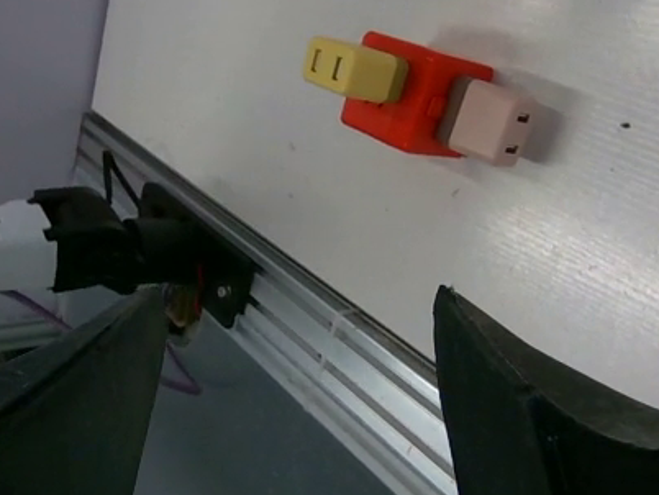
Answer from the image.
> As seen in the photo, which lies farther from the camera: the spot at (204, 92) or the spot at (294, 35)?
[A] the spot at (294, 35)
[B] the spot at (204, 92)
B
> As seen in the photo, which lies farther from the camera: the spot at (133, 469) or the spot at (182, 12)?
[A] the spot at (182, 12)
[B] the spot at (133, 469)
A
> As seen in the photo, which lies farther from the camera: the spot at (438, 128) or the spot at (612, 490)?
[A] the spot at (438, 128)
[B] the spot at (612, 490)
A
> Quick one: depth of the spot at (179, 49)?
[A] 64.7 cm
[B] 34.6 cm
[C] 9.9 cm
[D] 18.5 cm
A
> dist the spot at (204, 92) to the spot at (133, 469)?
[A] 25.9 cm
[B] 53.3 cm
[C] 109.9 cm
B
> What's the straight distance from the spot at (294, 35) over to the spot at (438, 128)?
[A] 40.2 cm
[B] 20.3 cm
[C] 10.2 cm
B
